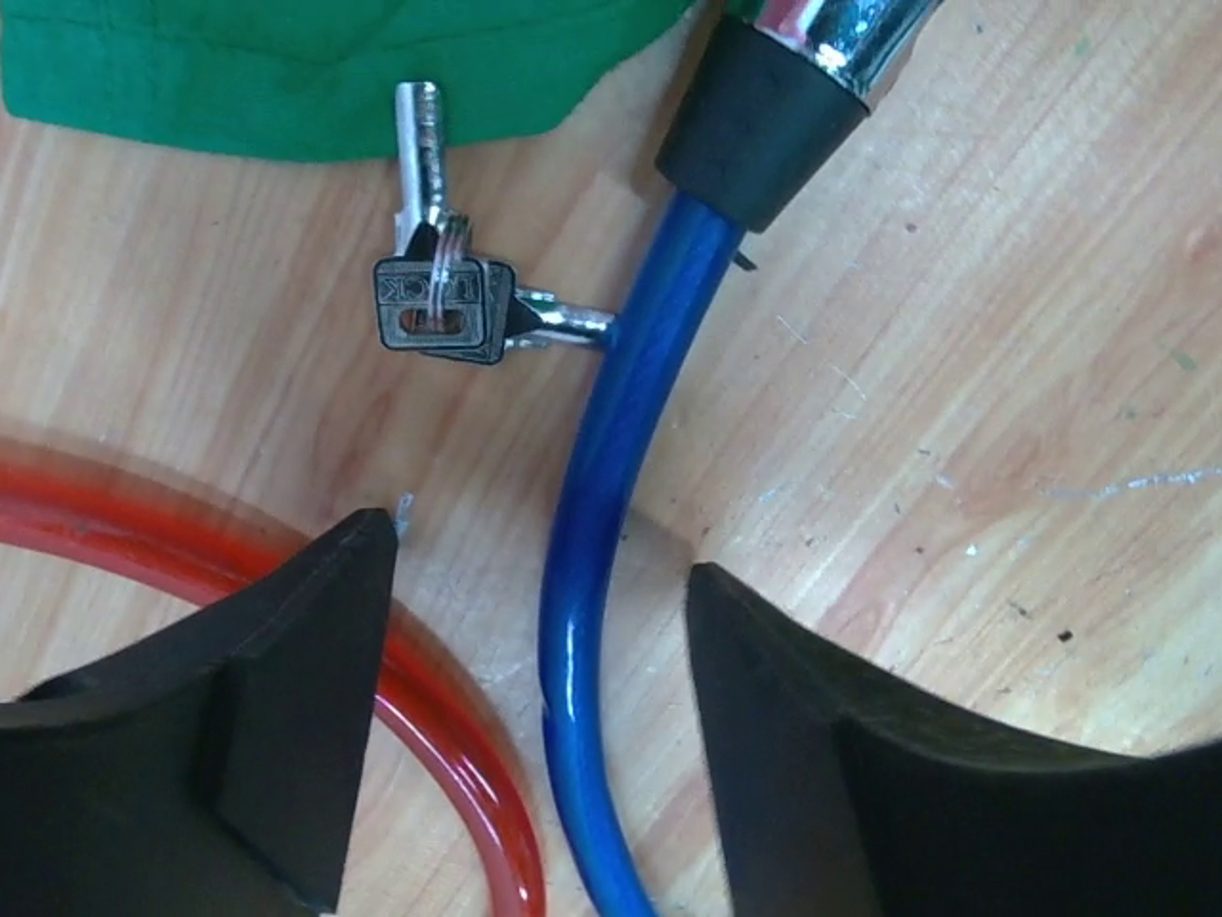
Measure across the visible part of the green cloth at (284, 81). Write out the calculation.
Physical span ≈ 8.9 cm
Endpoints: (2, 81), (594, 81)
Span in the image = 594 - 2 = 592 px
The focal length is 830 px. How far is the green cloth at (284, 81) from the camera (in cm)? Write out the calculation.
Depth = focal length · physical span / span in the image = 830 · 8.9 / 592 = 12.5 cm
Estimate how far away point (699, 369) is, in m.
0.141
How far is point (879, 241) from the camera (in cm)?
13.3
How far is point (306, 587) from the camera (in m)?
0.121
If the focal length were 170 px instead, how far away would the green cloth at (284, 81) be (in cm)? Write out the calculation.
Depth = focal length · physical span / span in the image = 170 · 8.9 / 592 = 2.6 cm
